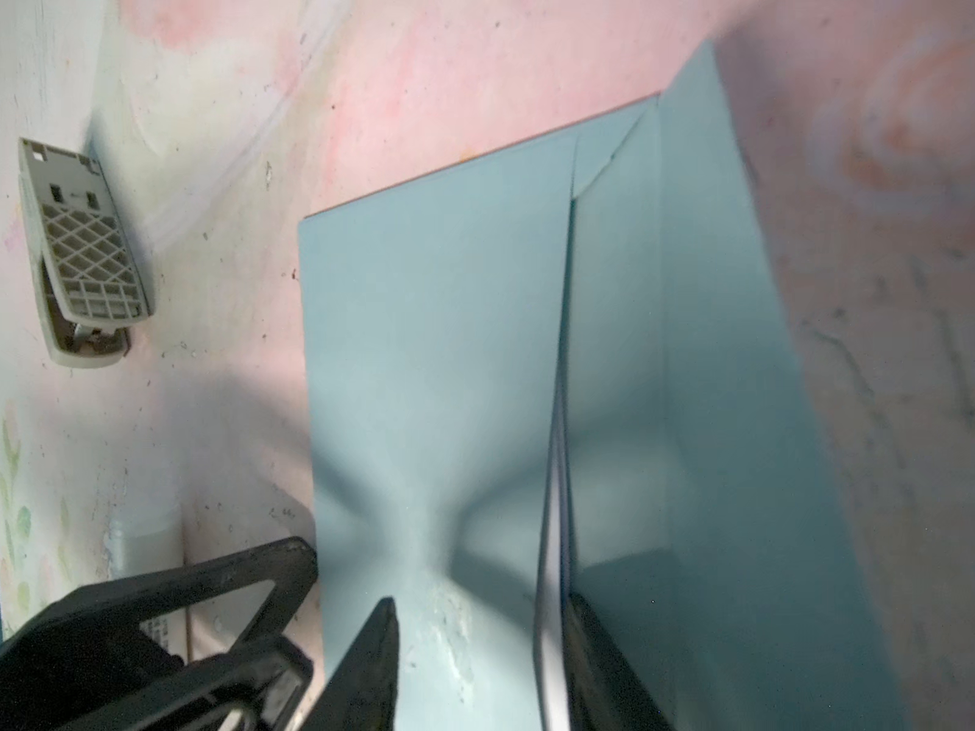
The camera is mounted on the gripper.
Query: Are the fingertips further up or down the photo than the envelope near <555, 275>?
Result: down
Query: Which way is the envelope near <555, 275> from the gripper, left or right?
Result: right
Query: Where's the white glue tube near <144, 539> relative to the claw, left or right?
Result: left
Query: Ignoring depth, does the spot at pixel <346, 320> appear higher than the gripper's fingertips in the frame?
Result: yes
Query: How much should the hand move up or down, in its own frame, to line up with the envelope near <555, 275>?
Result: up 6.6 centimeters
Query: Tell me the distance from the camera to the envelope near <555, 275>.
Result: about 9.2 centimeters
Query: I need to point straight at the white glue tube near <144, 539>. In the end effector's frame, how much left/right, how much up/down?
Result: left 14.3 centimeters, then down 5.2 centimeters
